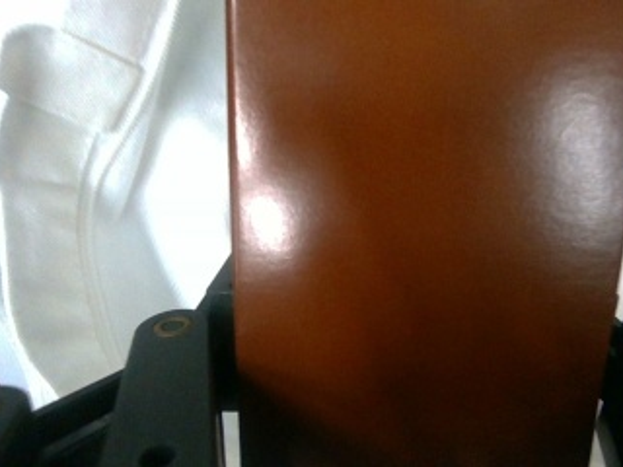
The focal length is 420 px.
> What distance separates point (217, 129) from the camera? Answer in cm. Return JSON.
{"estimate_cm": 18.1}
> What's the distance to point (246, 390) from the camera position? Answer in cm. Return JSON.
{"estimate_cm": 7.5}
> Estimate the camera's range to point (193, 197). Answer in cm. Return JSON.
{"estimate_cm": 17.9}
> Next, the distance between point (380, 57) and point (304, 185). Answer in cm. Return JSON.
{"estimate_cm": 2.2}
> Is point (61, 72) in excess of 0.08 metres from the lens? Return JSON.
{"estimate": true}
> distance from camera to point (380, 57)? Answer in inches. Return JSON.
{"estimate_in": 2.4}
